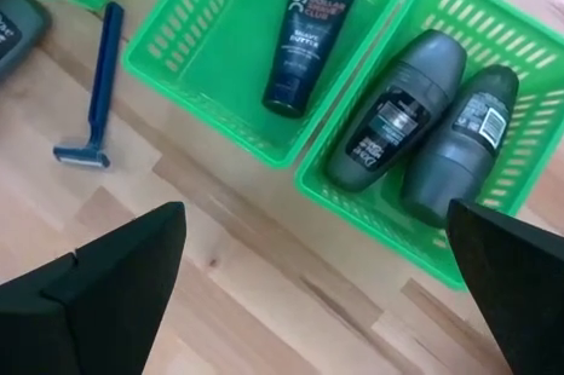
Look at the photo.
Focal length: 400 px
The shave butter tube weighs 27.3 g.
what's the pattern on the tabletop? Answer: wood grain in light and darker strips
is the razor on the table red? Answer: no, it's blue
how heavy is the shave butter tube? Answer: 27.3 g
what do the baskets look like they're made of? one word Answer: plastic
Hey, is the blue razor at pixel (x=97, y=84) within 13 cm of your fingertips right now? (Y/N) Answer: N
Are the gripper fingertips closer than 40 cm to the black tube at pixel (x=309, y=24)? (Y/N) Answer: Y
